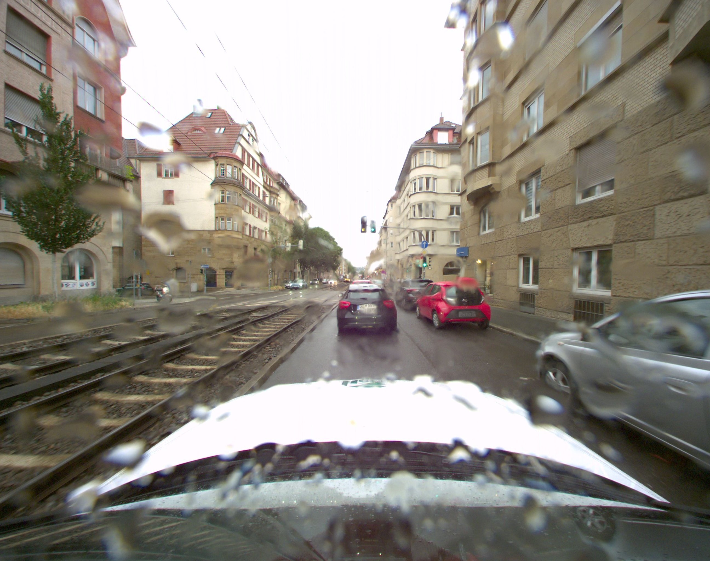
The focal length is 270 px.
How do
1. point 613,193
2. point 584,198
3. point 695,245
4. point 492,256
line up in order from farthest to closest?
point 492,256 > point 584,198 > point 613,193 > point 695,245

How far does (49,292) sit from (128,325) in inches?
394

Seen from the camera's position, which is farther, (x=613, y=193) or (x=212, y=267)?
(x=212, y=267)

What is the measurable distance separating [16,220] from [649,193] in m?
23.8

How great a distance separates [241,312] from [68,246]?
7566 millimetres

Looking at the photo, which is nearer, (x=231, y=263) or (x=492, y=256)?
(x=492, y=256)

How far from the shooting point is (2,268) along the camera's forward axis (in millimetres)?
12336

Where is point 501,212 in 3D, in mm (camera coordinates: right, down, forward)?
(6862, -3165, 12892)

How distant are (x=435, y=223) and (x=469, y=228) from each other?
16.7m

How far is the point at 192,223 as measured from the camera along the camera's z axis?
109ft

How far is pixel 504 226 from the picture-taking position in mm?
12604

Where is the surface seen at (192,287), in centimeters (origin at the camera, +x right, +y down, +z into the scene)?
(-2086, 107, 3315)

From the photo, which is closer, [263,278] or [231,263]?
[231,263]

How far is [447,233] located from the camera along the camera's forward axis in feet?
109

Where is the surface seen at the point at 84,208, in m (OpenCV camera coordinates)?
(-11.26, -2.86, 10.85)

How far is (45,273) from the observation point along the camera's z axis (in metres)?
13.6

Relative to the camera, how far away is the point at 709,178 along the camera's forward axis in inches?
203

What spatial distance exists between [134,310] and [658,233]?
19257 millimetres

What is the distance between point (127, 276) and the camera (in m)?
34.8

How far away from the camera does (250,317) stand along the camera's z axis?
36.1ft

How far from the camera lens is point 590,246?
795cm

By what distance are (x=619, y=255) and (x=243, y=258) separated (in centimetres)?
3722

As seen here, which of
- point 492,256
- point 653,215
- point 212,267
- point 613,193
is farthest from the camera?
point 212,267
